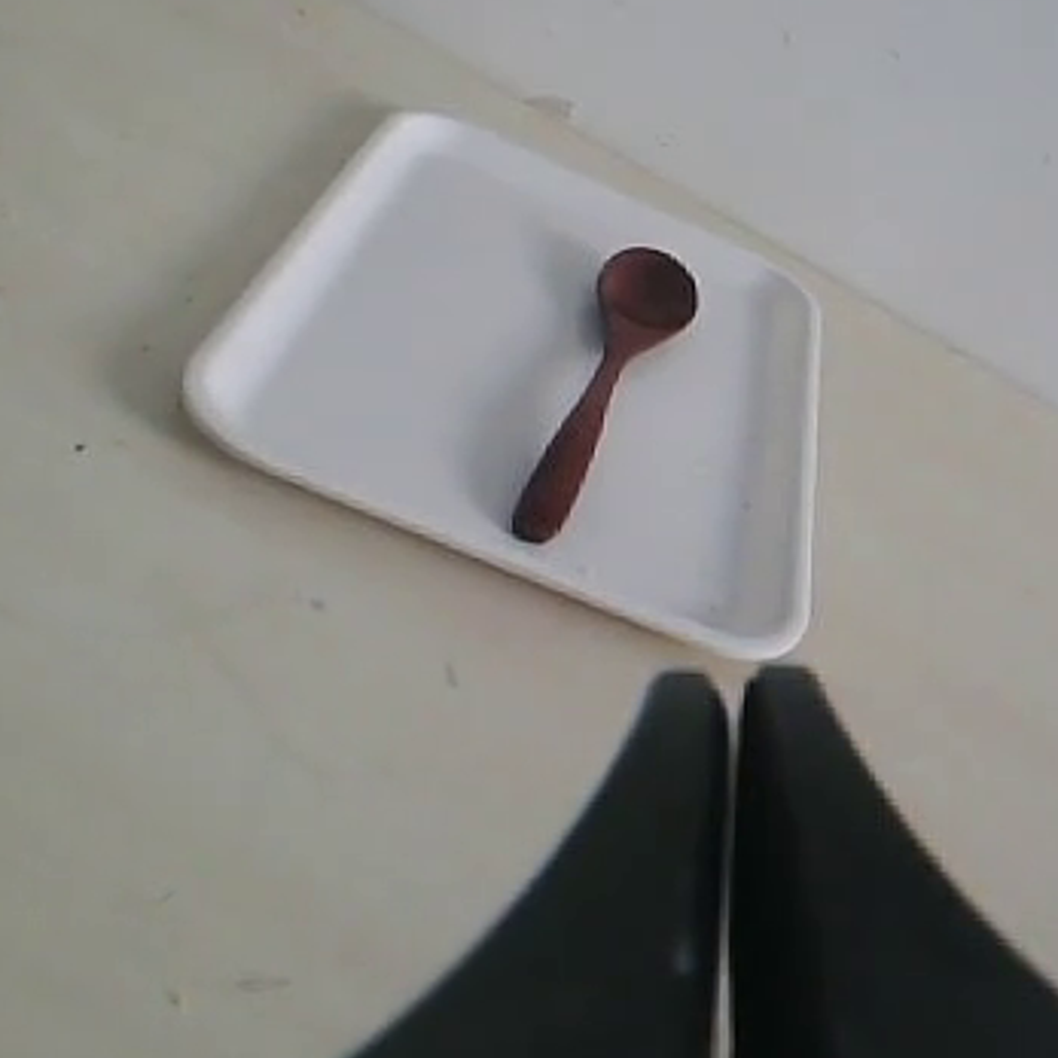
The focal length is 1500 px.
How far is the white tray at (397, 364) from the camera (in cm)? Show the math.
Physical size ≈ 19.5 cm
Edge pixels: (275, 259), (812, 483)
Apparent size = √((812 - 275)² + (483 - 259)²) = 582 px
Distance from the camera = focal length × physical size / apparent size = 1500 × 19.5 / 582 = 50.3 cm
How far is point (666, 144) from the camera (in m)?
0.696
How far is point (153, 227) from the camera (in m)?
0.492
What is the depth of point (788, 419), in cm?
56.2
